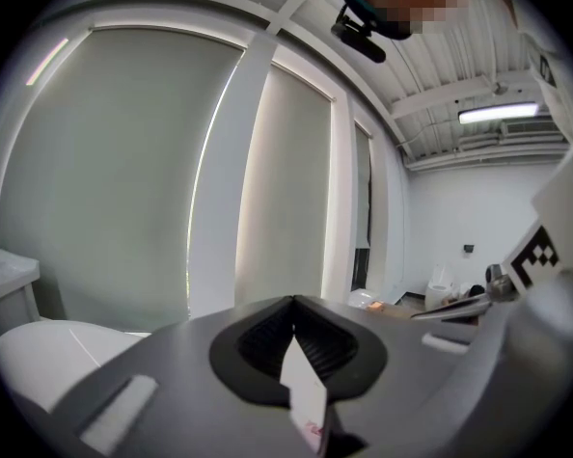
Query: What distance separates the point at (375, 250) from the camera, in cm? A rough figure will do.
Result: 155 cm.
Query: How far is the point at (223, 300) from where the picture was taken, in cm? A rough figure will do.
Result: Close to 59 cm.
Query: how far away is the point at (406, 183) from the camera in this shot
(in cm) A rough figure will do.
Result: Somewhere near 204 cm.
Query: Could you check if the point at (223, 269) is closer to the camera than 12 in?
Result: no
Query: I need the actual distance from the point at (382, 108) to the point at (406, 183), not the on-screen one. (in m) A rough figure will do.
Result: Around 1.43 m.
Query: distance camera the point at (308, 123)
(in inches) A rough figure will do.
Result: The camera is 40 in from the point at (308, 123).
